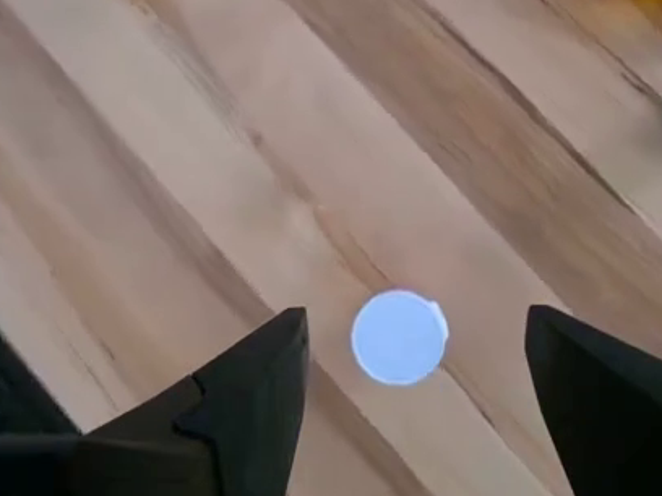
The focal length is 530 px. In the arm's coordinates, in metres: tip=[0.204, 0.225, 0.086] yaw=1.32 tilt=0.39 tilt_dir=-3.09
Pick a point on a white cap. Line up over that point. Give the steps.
White cap: at (399, 333)
Going straight down, the gripper lands at: (429, 305)
Offset right in the image ~ -0.008 m
Offset up in the image ~ -0.007 m
Image right, in the arm's axes = (cos(yaw), sin(yaw)) = (cos(1.32), sin(1.32)) = (0.248, 0.969)
Image up, in the arm's axes = (-sin(yaw), cos(yaw)) = (-0.969, 0.248)
Move = offset right * image right + offset up * image up = -0.008 * (0.248, 0.969) + (-0.007) * (-0.969, 0.248) = (0.005, -0.009) m
Goal = tip + move = (0.204, 0.225) + (0.005, -0.009) = (0.209, 0.216) m
Length of the move = sqrt(0.005**2 + (-0.009)**2) = 0.010 m
Lined up already (within 0.02 m)? 0.010 < 0.02, so yes
